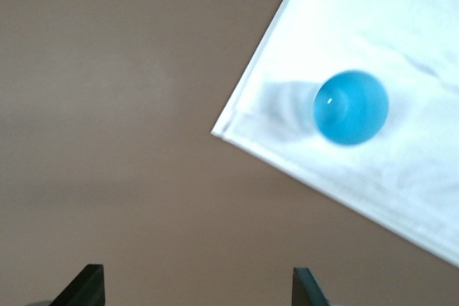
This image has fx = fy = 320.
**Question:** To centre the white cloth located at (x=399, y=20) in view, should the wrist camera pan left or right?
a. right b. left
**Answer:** a.

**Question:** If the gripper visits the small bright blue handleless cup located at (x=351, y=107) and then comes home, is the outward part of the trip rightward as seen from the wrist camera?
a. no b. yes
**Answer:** b.

